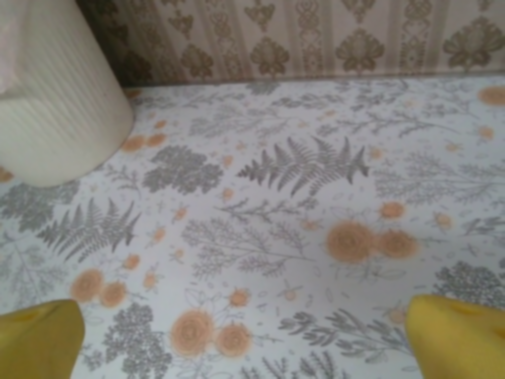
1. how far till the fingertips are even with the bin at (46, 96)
0.355 m
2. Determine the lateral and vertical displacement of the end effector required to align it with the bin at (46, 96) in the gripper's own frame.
left 0.246 m, then up 0.003 m
